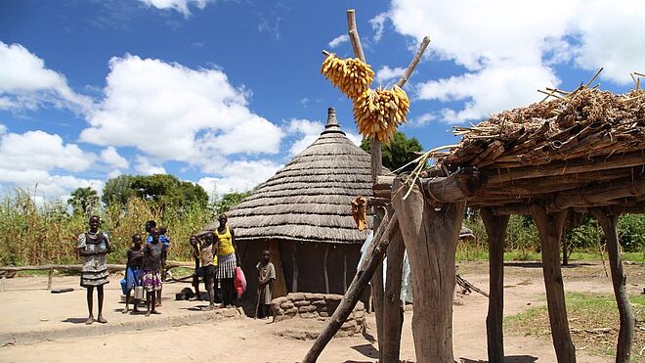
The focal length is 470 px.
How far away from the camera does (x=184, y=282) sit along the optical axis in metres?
15.3

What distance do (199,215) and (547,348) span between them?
16986 mm

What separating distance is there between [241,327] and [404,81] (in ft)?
18.4

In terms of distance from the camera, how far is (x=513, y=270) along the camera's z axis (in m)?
18.5

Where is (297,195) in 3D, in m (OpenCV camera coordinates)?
(-0.58, 0.32, 10.95)

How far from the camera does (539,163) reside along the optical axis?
3141 mm

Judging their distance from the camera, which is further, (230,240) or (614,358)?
(230,240)

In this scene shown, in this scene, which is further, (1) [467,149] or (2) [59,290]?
(2) [59,290]

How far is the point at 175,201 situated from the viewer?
1388 inches

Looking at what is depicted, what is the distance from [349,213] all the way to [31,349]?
6.00 metres

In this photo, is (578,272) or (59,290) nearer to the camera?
(59,290)

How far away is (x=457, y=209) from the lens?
3496mm

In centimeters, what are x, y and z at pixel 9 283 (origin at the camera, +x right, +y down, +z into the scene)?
(-920, 299, 1387)

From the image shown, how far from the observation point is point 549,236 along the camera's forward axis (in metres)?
5.27

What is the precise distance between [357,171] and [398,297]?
6.81 m

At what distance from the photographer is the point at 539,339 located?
23.7 ft

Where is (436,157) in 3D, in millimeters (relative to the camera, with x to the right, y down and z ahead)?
(854, -183, 3541)

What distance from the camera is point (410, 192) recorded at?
138 inches

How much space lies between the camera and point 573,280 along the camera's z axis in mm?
14758

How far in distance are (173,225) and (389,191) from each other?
1809cm

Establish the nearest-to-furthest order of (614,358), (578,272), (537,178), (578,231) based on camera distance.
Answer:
(537,178), (614,358), (578,272), (578,231)

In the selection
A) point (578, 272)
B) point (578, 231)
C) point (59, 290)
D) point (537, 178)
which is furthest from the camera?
point (578, 231)

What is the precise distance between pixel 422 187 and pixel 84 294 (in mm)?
11095
